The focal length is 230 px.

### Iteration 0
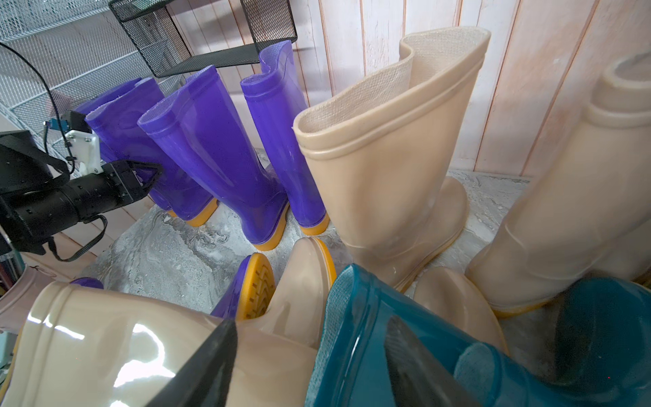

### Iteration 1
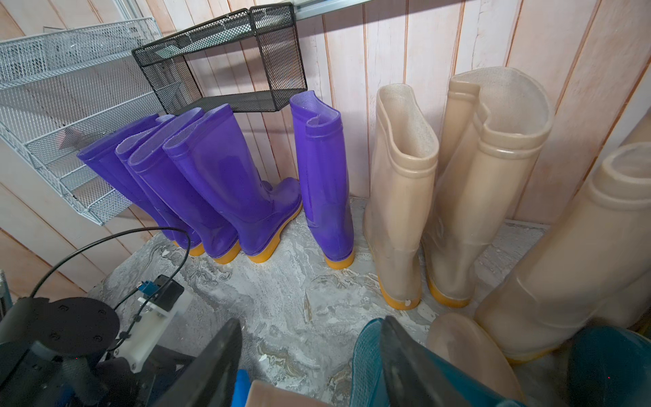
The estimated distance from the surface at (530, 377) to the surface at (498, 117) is 0.29 m.
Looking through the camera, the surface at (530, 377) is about 0.27 m away.
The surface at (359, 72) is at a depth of 0.44 m.
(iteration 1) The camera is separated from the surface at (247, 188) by 0.43 m.
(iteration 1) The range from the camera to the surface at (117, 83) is 0.57 m.
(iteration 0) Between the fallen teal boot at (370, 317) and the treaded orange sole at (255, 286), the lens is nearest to the fallen teal boot.
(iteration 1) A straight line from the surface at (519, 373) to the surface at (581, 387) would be 0.05 m long.
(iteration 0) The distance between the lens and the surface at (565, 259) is 0.19 m.
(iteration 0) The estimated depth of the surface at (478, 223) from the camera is 0.36 m.
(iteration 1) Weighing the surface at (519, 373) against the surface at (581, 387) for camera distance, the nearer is the surface at (581, 387).
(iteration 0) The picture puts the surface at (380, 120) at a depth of 0.14 m.
